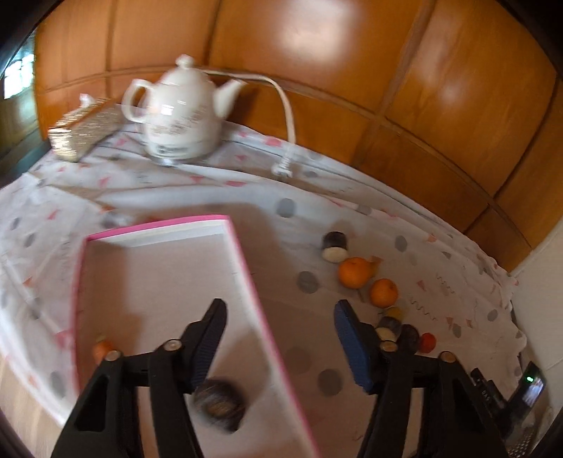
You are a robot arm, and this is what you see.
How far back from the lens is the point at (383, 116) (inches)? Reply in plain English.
Seen from the camera, the point at (383, 116) lies at a depth of 13.3 in.
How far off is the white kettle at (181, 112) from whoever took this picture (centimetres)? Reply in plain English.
The white kettle at (181, 112) appears at a camera distance of 27.3 cm.
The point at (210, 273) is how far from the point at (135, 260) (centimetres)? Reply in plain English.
The real-world distance between the point at (135, 260) and the point at (210, 273) is approximately 9.3 cm.
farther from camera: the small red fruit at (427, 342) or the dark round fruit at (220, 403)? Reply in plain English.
Of the small red fruit at (427, 342) and the dark round fruit at (220, 403), the one with the larger depth is the small red fruit.
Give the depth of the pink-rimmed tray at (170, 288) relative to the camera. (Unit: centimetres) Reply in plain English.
Looking through the camera, the pink-rimmed tray at (170, 288) is about 20.4 cm away.
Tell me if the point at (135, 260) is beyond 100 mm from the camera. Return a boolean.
true
